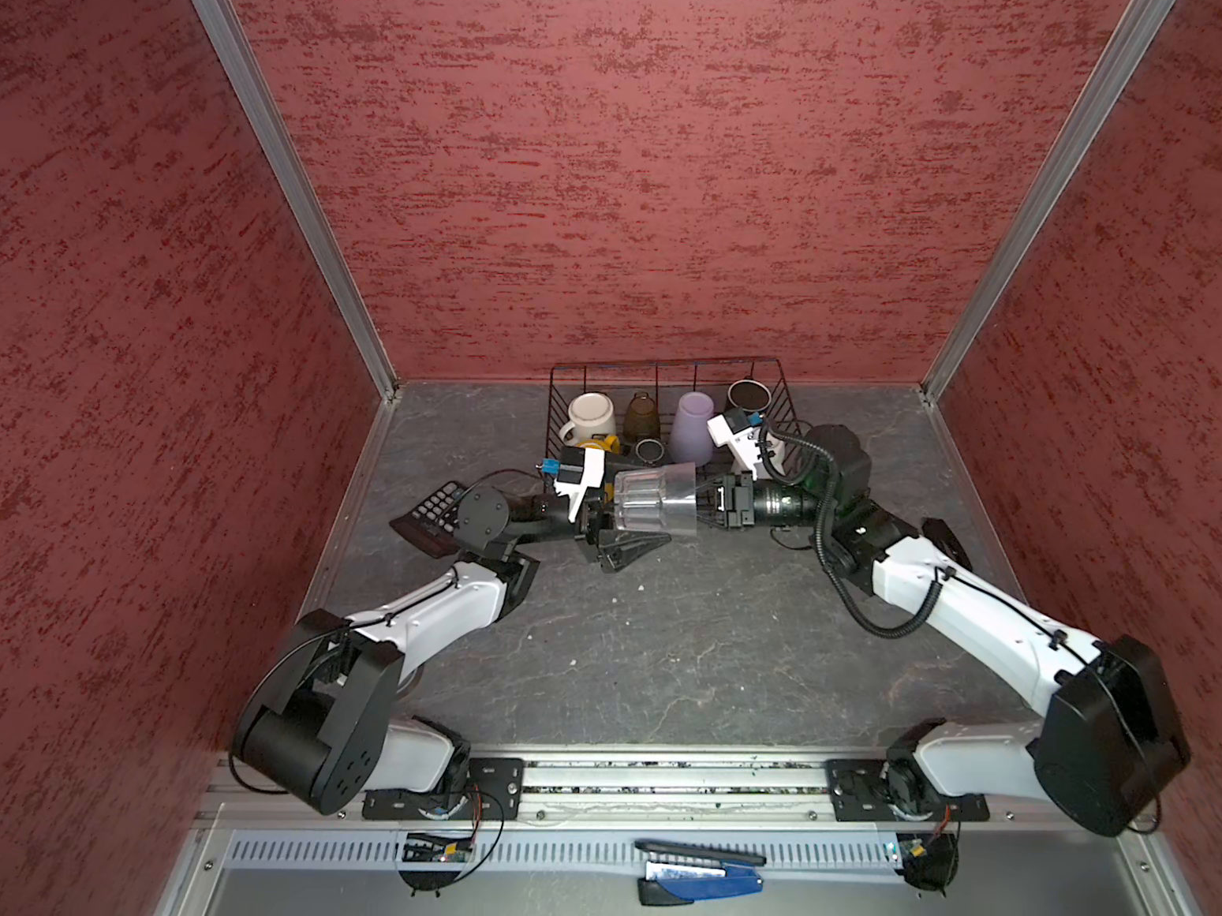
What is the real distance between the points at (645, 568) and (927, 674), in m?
0.456
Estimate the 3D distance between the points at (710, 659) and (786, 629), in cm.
13.4
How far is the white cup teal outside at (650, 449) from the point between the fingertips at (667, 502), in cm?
30.5
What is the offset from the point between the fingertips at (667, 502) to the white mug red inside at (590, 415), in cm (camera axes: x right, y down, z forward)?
-11.9, -11.7, 39.0
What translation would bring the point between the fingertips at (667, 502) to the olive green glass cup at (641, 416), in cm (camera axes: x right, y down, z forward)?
-2.5, -11.4, 39.8
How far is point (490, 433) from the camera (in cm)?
115.3
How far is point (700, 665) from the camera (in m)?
0.864
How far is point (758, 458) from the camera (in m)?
0.689
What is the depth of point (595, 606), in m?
0.923
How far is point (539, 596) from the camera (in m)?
0.931
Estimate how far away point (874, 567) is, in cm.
57.4
